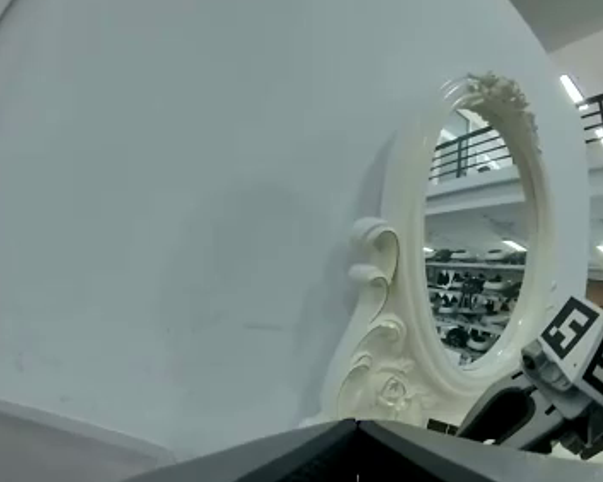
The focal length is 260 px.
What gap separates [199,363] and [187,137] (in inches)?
12.55

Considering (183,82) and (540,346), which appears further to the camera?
(183,82)

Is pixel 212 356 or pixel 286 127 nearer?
pixel 212 356

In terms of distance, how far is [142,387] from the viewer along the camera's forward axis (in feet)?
1.022

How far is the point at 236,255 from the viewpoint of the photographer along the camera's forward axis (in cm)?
36.7

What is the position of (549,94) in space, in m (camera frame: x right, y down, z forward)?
(0.897, -0.631, 0.686)

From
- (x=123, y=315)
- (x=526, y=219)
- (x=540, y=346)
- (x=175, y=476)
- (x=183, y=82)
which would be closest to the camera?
(x=175, y=476)

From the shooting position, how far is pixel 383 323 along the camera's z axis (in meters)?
0.331

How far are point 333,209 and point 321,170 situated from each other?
0.064 metres

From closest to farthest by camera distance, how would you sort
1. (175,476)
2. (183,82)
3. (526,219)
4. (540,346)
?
(175,476) < (540,346) < (183,82) < (526,219)

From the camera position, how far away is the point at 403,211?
355mm

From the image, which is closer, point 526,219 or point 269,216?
point 269,216

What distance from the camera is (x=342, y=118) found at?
0.426 m

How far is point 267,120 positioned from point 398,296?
32.9 cm

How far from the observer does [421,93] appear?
47.7cm

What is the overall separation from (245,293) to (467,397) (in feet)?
1.471

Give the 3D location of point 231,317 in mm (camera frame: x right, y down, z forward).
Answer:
(-102, 105, 356)

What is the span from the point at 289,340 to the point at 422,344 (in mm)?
209

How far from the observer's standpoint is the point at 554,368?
142 millimetres

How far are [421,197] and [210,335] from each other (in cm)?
36.5

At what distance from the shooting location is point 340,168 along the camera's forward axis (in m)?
0.418

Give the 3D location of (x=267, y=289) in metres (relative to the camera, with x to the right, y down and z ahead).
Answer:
(-0.051, 0.069, 0.372)

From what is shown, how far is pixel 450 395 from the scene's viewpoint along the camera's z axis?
35.8 centimetres
